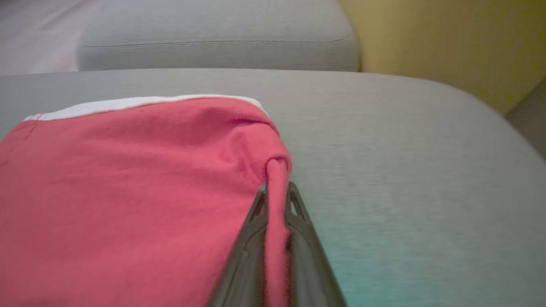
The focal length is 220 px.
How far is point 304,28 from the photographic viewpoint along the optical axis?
44.2 centimetres

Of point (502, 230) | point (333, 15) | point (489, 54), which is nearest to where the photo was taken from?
point (502, 230)

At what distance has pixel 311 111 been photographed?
8.71 inches

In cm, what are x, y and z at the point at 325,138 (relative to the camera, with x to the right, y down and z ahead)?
(4.7, -1.3, 19.3)

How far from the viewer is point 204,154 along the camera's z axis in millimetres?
165

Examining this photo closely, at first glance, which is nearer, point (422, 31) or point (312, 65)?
point (422, 31)

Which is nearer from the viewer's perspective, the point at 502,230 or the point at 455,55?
the point at 502,230

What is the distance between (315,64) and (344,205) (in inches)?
14.19

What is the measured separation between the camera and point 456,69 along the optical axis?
35.1 centimetres

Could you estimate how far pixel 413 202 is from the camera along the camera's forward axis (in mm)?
152

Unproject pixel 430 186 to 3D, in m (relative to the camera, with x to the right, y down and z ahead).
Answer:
(0.123, 0.026, 0.163)

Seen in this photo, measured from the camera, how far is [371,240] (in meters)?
0.132

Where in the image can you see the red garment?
[126,193]

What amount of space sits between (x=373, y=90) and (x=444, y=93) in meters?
0.099

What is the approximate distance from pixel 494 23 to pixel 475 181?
0.927 ft

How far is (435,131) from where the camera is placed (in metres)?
0.211

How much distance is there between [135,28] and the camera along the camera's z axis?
0.415 metres

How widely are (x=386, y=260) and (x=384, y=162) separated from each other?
8.2cm
